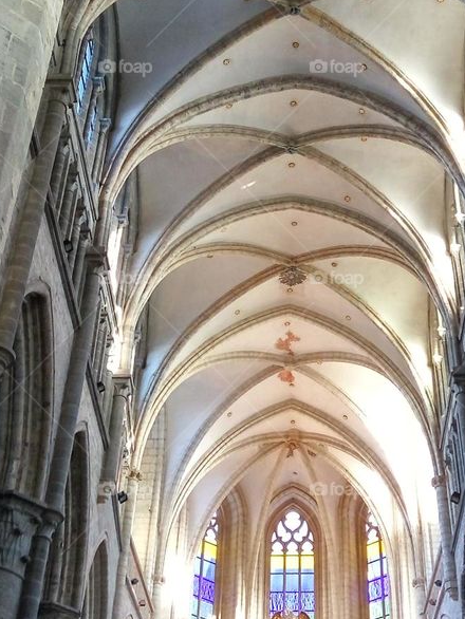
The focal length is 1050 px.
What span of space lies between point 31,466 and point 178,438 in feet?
51.0

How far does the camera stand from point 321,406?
31.4 m

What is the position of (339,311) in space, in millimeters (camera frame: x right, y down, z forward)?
(2753, 35, 26960)

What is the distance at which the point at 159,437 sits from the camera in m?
28.9

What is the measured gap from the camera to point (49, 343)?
47.8 ft

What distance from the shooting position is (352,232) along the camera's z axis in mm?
24681

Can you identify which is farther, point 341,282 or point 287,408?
point 287,408

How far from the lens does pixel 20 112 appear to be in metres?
8.06

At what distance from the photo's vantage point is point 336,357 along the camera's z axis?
28.7 metres

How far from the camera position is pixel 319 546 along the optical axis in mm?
33990

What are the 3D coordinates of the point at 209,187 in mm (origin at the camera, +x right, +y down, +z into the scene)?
(-486, -2634, 22653)

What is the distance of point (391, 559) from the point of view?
31.5 meters

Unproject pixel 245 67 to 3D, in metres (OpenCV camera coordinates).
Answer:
(0.25, -4.72, 20.22)

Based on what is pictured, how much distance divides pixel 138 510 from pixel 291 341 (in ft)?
19.4

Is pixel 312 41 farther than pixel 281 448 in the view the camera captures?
No

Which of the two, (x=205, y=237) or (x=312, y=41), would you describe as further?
(x=205, y=237)

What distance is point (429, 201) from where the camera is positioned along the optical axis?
22.3 meters

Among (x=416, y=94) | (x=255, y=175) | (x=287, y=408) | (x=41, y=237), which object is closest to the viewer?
(x=41, y=237)

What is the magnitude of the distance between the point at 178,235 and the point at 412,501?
11.4m

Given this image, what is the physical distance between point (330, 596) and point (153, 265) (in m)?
15.1

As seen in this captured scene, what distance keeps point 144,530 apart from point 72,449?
40.1 ft

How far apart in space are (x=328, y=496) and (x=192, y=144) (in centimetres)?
1606

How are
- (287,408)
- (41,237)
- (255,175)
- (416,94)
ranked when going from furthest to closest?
(287,408) > (255,175) > (416,94) > (41,237)
